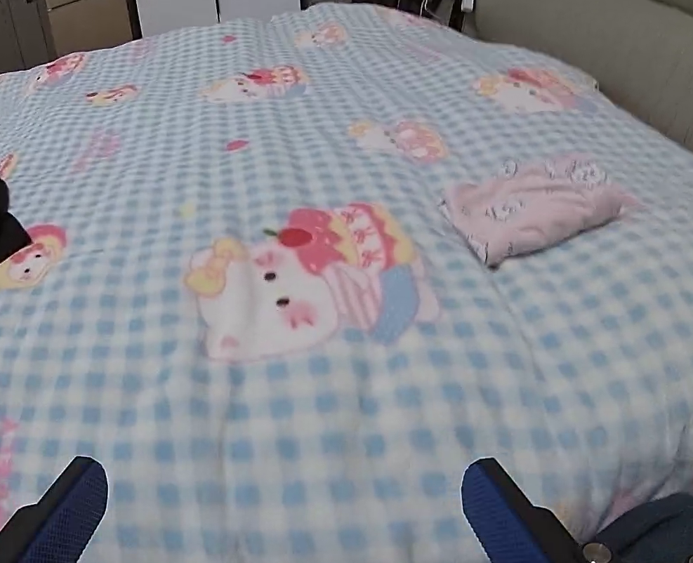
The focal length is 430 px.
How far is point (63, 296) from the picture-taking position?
1.049 feet

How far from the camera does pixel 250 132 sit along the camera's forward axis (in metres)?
0.571

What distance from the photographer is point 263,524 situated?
7.74 inches

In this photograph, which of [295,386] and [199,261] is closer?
[295,386]

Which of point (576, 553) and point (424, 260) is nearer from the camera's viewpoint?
point (576, 553)

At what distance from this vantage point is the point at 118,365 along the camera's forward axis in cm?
26.9

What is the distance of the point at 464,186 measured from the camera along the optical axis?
1.513ft

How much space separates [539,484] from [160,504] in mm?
220

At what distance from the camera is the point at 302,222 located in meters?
0.400

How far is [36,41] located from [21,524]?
8.693 feet

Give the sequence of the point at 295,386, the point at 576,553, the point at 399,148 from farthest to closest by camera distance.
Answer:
the point at 399,148
the point at 295,386
the point at 576,553

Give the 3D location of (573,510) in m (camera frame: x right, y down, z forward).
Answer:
(0.143, 0.129, 0.207)

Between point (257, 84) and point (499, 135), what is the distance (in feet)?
1.439

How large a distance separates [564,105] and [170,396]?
67.5 centimetres

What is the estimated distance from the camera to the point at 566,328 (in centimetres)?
29.0

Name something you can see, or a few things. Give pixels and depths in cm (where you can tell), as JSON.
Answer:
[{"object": "curved grey headboard", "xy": [656, 14]}, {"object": "blue checked blanket", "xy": [284, 386], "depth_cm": 26.2}, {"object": "folded pink garment", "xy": [536, 210], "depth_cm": 40.0}]

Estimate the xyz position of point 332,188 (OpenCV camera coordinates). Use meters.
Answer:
(-0.013, -0.099, 0.451)

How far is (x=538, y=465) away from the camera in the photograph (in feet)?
0.732
